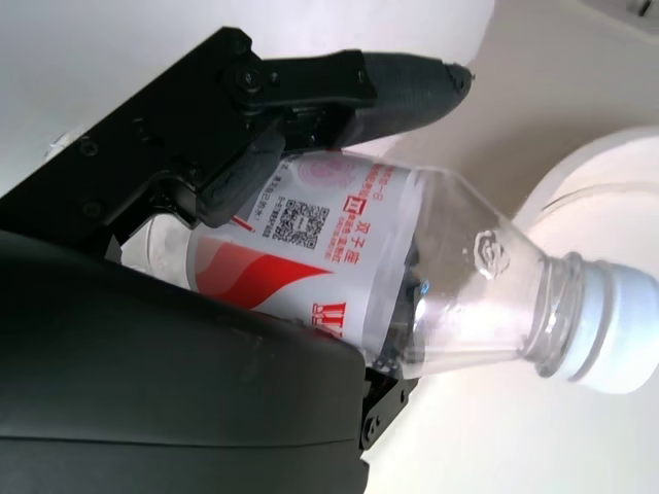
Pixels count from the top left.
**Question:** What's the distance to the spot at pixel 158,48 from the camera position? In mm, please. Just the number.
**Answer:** 232

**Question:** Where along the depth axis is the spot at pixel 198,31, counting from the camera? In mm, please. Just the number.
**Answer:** 248

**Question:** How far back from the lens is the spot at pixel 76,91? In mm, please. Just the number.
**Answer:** 210

